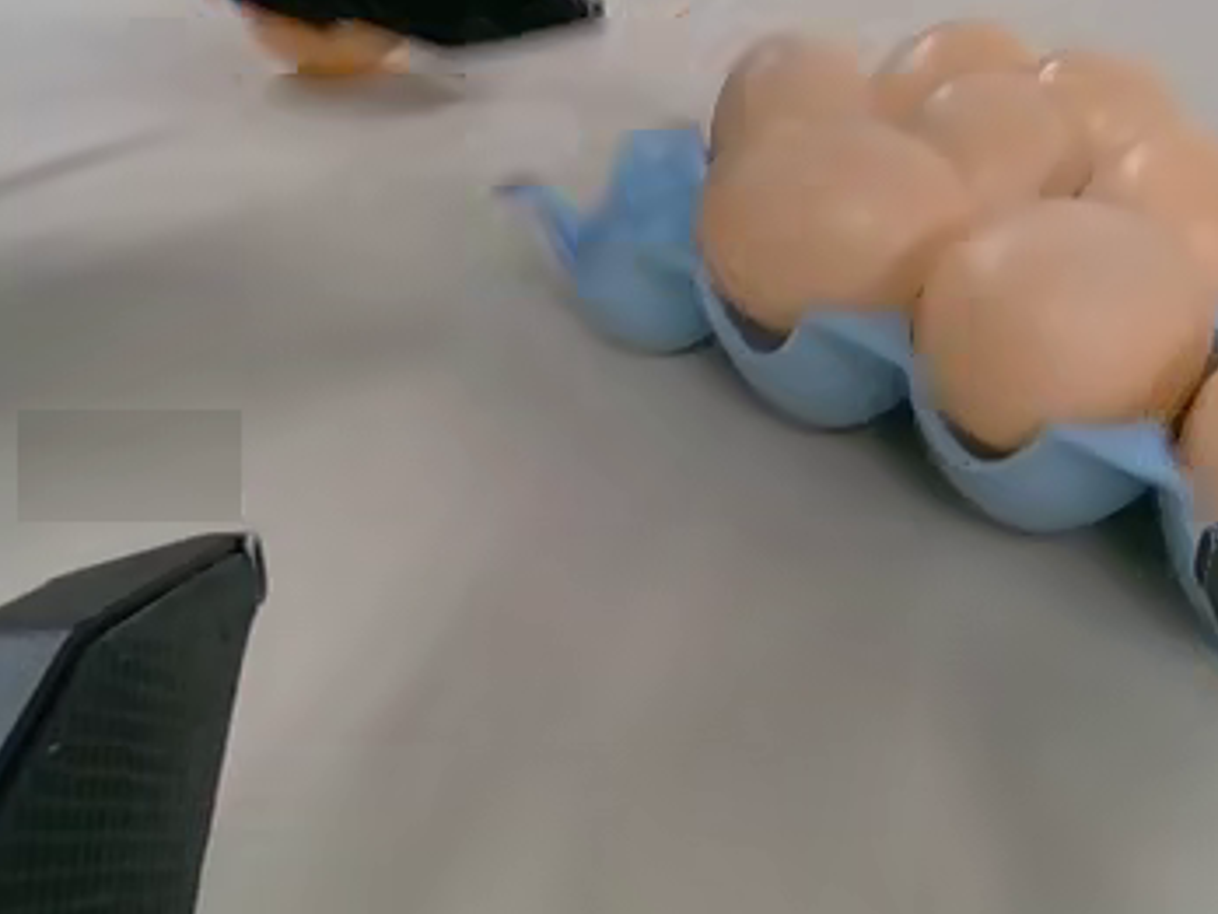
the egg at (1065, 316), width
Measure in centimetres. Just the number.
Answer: 4.8
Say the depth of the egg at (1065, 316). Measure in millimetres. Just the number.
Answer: 211
